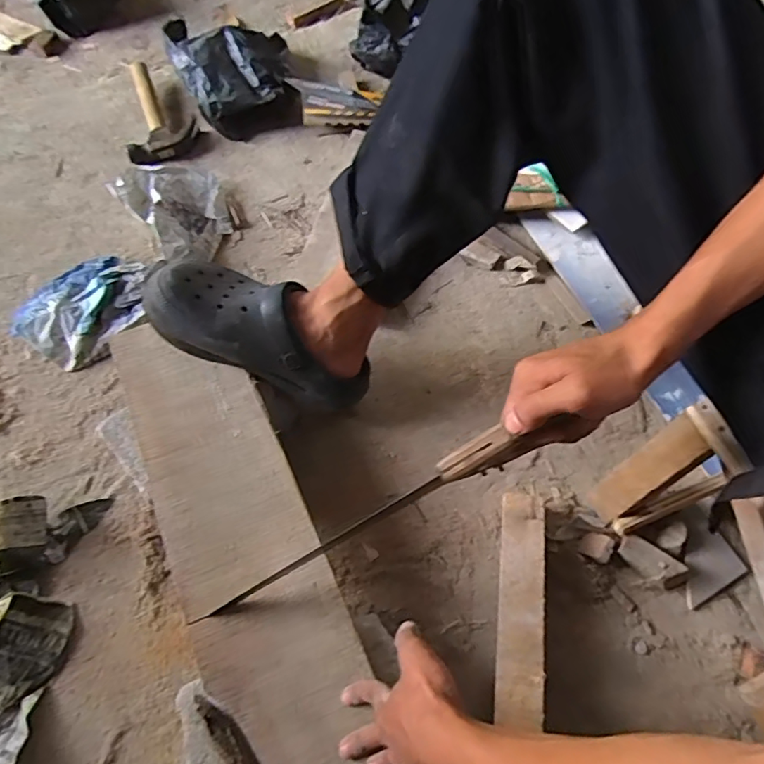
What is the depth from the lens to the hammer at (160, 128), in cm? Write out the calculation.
Edge pixels: (140, 61), (140, 165)
Actual size across the line of sight ≈ 17.8 cm
Apparent size = 165 − 61 = 104 px
Focal length ≈ 540 px
Distance = focal length × actual size ÷ apparent size = 540 × 17.8 ÷ 104 = 92.4 cm
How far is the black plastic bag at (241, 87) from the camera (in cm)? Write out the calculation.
Edge pixels: (167, 53), (288, 53)
Actual size across the line of sight ≈ 21.2 cm
Apparent size = 288 − 167 = 121 px
Distance = focal length × actual size ÷ apparent size = 540 × 21.2 ÷ 121 = 94.6 cm
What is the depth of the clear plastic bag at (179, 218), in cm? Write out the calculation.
Edge pixels: (107, 189), (226, 189)
Actual size across the line of sight ≈ 18.5 cm
Apparent size = 226 − 107 = 119 px
Distance = focal length × actual size ÷ apparent size = 540 × 18.5 ÷ 119 = 83.9 cm
